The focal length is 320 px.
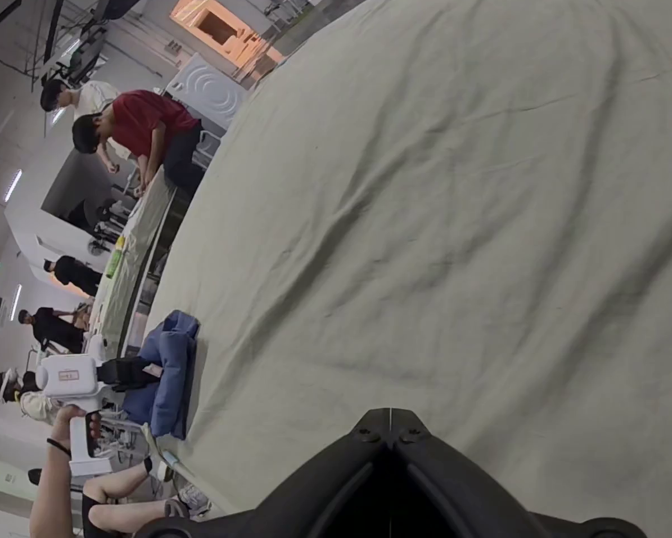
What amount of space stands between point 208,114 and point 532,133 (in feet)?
8.940

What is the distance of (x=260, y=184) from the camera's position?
1.675ft

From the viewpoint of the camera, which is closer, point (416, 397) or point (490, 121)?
point (416, 397)

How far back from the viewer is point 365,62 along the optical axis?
0.454 metres

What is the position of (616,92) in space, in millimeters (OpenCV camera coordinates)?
(198, -137, 148)

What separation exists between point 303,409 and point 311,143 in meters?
0.348

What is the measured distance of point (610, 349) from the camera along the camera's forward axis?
4.45 inches

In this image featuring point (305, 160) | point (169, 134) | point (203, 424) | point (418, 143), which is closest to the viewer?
point (418, 143)

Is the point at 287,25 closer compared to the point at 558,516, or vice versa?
the point at 558,516

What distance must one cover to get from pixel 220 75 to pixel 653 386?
10.608ft

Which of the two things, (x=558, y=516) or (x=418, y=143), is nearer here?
(x=558, y=516)

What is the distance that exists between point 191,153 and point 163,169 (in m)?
0.202

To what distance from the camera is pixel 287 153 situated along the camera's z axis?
19.18 inches

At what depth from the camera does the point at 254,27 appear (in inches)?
220.39

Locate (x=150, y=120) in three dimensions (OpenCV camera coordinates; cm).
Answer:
(-111.4, -85.9, 157.3)

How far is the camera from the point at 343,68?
0.509 meters

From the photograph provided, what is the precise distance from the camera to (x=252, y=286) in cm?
38.2

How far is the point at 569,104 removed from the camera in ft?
0.576

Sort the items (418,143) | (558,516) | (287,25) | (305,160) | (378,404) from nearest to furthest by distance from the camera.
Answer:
(558,516) → (378,404) → (418,143) → (305,160) → (287,25)

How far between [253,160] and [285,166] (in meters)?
0.171

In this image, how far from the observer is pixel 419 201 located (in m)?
0.245

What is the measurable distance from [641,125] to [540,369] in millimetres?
178

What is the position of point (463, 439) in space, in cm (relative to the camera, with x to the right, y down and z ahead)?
(6.8, 9.5, 15.0)
